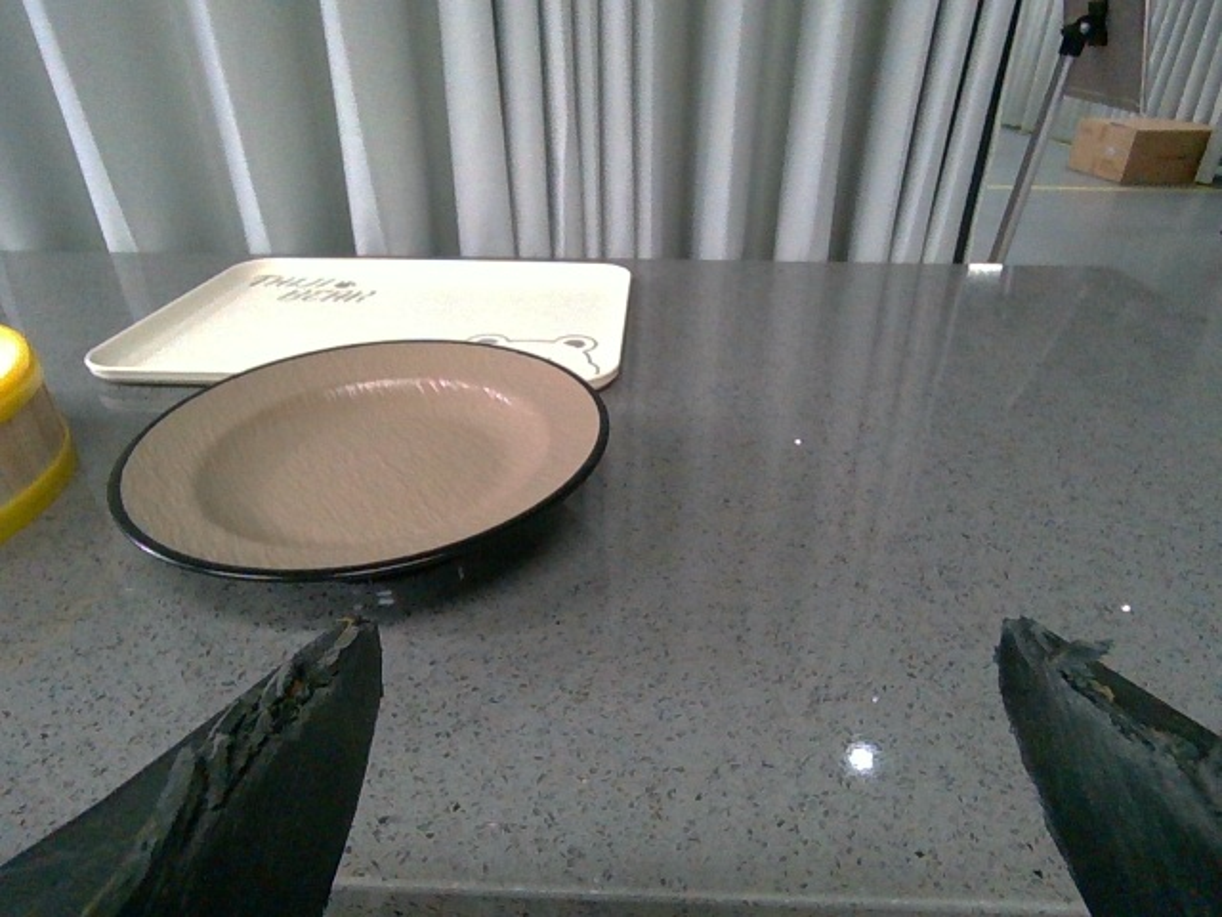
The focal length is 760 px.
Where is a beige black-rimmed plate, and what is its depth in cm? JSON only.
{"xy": [367, 459], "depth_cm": 39.0}
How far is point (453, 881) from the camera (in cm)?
22.4
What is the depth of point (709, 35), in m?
0.706
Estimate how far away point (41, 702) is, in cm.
28.4
